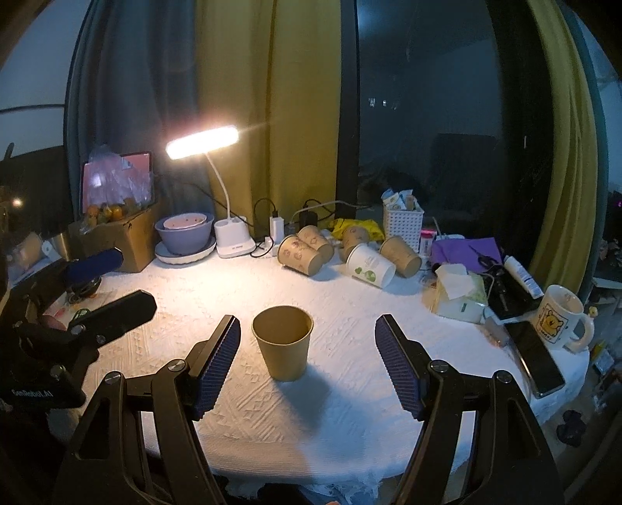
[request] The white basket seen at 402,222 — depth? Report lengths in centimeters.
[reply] Roughly 58.0 cm from the viewpoint.
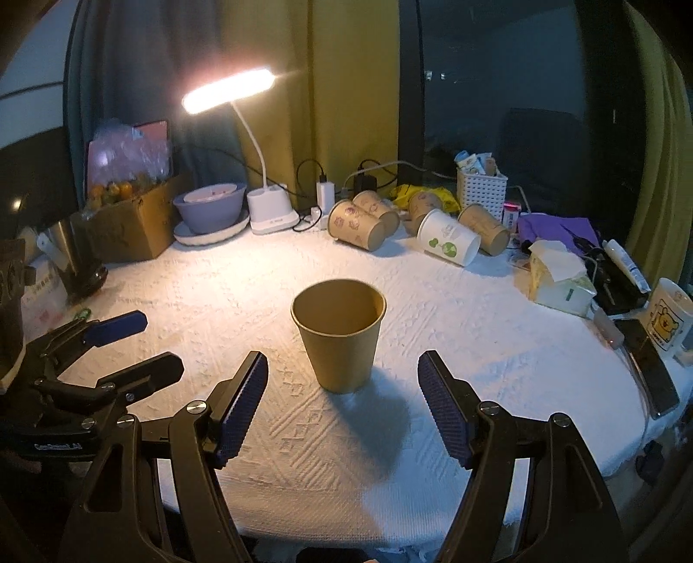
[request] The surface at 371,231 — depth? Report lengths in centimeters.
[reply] Roughly 41.1 cm from the viewpoint.
